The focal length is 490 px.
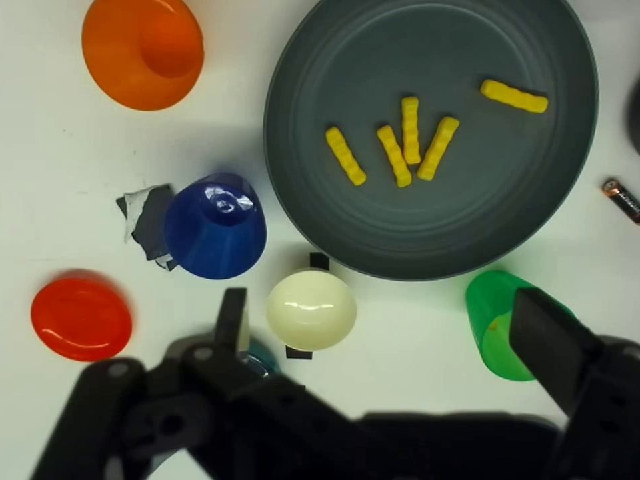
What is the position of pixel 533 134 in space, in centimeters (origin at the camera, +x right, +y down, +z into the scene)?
(17.1, -8.5, 40.8)

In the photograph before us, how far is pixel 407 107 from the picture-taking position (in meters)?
0.387

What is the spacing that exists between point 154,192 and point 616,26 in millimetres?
388

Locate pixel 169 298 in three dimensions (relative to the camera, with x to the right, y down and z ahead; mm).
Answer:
(-145, 56, 460)

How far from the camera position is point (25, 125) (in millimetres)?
393

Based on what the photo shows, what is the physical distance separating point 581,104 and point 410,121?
4.89 inches

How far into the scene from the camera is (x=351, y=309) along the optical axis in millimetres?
435

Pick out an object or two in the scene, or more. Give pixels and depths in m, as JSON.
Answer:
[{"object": "grey plate", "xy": [488, 161], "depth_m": 0.417}]

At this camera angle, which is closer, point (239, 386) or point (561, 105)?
point (239, 386)

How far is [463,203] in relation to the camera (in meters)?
0.430

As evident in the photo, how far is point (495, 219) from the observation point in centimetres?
42.9

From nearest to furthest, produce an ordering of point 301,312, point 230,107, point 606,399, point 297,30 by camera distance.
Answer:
point 606,399
point 297,30
point 230,107
point 301,312

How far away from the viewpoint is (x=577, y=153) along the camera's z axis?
39.3cm

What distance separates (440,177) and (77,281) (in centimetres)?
34.1

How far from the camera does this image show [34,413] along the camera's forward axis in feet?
1.664

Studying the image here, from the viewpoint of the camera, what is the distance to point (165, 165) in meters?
0.412

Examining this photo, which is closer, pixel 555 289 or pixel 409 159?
pixel 409 159

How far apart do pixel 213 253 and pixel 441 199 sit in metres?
0.199
